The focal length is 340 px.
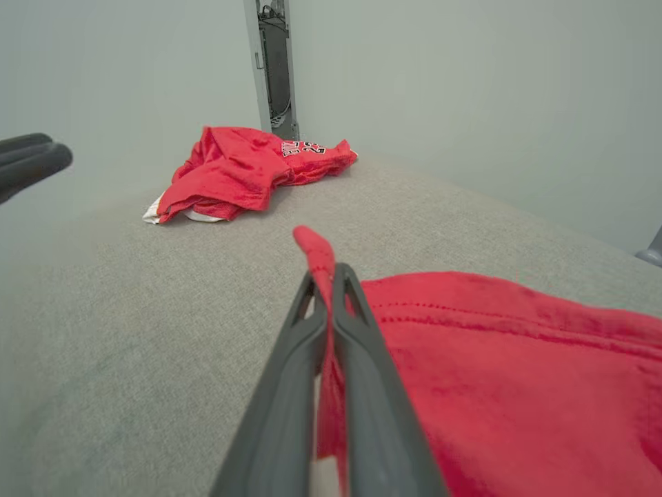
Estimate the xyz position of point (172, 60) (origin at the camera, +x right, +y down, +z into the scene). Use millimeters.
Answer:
(-328, -391, 683)

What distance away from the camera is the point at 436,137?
2.450 ft

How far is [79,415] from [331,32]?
0.940 m

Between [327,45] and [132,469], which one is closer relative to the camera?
[132,469]

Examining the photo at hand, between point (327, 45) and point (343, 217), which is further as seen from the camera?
point (327, 45)

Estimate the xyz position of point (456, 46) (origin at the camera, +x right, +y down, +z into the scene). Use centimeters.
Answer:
(23.6, -37.8, 63.6)

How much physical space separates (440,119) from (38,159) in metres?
0.728

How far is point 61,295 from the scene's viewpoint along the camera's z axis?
0.961 feet

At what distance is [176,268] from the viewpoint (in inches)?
11.82

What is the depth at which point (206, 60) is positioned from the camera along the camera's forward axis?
722mm

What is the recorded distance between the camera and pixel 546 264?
0.291m

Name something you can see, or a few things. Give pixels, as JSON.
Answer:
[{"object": "garment", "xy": [531, 358]}]

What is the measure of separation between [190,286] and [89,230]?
0.603ft

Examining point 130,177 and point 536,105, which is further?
point 130,177

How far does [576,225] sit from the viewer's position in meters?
0.597

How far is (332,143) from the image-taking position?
3.364ft

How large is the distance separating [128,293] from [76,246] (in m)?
0.125

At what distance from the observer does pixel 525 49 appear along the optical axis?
55.4 centimetres
